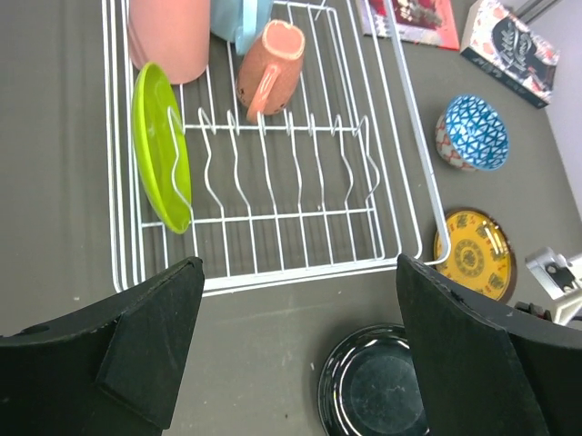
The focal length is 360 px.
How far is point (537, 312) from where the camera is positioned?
1.083ft

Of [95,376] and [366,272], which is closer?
[95,376]

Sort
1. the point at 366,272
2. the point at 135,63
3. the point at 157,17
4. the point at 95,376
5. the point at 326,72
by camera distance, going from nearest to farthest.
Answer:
the point at 95,376 → the point at 157,17 → the point at 135,63 → the point at 366,272 → the point at 326,72

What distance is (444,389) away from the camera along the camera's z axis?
3.89 inches

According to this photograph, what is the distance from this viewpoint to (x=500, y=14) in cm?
64.9

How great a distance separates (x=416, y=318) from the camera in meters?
0.122

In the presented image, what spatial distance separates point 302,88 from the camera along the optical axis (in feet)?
1.563

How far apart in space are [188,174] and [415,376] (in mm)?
335

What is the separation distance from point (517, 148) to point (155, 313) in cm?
68.8

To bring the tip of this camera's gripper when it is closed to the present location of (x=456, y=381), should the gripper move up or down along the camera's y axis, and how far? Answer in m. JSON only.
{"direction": "down", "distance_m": 0.023}

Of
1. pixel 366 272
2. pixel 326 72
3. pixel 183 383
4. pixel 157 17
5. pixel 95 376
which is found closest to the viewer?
pixel 95 376

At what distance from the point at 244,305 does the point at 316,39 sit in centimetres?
38.3

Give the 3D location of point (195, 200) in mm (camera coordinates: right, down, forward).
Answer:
(-111, -20, 392)

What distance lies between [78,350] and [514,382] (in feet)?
0.273

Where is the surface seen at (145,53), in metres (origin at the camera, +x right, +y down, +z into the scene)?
(-0.153, -0.169, 0.359)

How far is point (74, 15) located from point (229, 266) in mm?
330

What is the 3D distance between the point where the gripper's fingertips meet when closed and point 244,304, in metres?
0.255

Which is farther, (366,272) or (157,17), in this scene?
(366,272)

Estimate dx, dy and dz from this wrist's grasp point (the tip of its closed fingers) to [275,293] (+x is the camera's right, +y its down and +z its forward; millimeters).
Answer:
(-23, 66, 252)

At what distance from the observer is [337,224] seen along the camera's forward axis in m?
0.450

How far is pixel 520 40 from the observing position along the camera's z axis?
65.5cm

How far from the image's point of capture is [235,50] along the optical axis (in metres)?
0.455

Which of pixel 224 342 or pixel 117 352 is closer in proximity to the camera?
pixel 117 352

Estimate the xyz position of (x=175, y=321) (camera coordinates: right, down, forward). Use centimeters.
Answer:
(-4.0, 3.4, 11.9)

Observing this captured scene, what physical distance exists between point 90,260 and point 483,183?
55.5cm

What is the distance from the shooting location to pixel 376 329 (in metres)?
0.399

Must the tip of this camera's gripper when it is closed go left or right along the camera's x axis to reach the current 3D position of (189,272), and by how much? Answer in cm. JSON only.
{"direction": "left", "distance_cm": 4.1}
